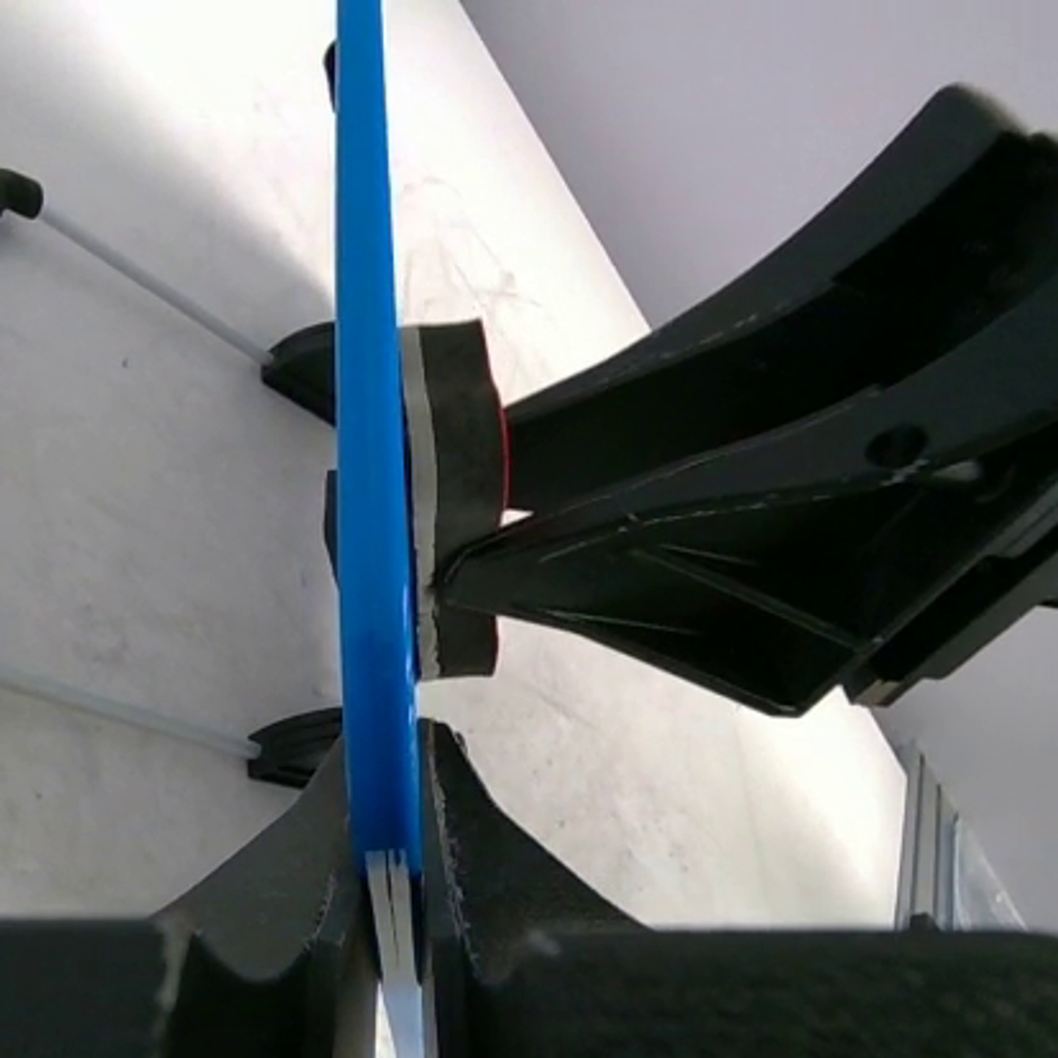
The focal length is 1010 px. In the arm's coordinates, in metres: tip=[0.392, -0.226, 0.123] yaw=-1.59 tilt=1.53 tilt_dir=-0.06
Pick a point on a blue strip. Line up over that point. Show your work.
Blue strip: at (369, 384)
Spot straight below the gripper: (33, 931)
Error right in the picture ≈ -0.046 m (as if seen from straight overhead; perspective puts the point's pixel right of the landing spot)
Error up in the picture ≈ 0.005 m
Picture right, in the arm's axes = (cos(yaw), sin(yaw)) = (cos(-1.59), sin(-1.59)) = (-0.019, -1.000)
Picture up, in the arm's axes = (-sin(yaw), cos(yaw)) = (1.000, -0.019)
Move = error right * picture right + error up * picture up = -0.046 * (-0.019, -1.000) + 0.005 * (1.000, -0.019) = (0.006, 0.046) m
New position = tip + move = (0.392, -0.226) + (0.006, 0.046) = (0.398, -0.180) m
Length of the move = sqrt(0.006^2 + 0.046^2) = 0.046 m
Already lined up (within 0.02 m)? 0.046 >= 0.02, so no
